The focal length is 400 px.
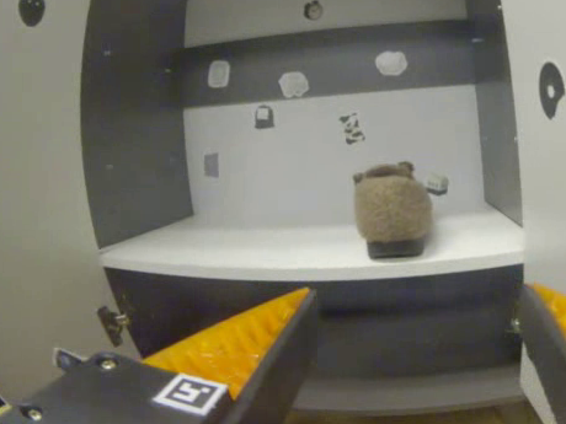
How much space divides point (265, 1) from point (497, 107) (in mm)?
440

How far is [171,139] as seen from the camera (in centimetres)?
64.1

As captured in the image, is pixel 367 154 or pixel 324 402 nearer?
pixel 324 402

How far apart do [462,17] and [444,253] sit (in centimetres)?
43.8

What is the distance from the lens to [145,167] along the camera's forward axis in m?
0.575

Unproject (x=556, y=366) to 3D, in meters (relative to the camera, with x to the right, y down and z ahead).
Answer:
(0.074, 0.059, 0.090)

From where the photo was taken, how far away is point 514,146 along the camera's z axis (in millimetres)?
372

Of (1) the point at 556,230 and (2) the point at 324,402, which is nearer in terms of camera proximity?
(1) the point at 556,230

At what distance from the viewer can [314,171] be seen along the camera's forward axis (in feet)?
2.068

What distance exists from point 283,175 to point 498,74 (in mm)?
379

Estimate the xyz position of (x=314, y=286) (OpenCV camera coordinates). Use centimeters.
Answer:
(4.6, 14.2, 65.2)

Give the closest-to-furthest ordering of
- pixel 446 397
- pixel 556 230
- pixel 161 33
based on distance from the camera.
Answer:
1. pixel 556 230
2. pixel 446 397
3. pixel 161 33

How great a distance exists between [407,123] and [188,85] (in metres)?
0.389

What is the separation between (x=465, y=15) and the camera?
1.632 feet

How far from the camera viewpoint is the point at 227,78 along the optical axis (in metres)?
0.637

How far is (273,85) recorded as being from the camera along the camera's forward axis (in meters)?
0.617

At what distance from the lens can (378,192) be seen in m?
0.357

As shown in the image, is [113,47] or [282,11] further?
[282,11]

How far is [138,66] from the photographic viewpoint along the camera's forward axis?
0.530 meters

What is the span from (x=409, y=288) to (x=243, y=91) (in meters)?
0.455

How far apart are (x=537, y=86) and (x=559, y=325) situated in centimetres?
21.8

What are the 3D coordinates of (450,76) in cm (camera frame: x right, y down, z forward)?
(25.3, -23.5, 53.2)

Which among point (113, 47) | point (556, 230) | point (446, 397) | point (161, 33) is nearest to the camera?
point (556, 230)
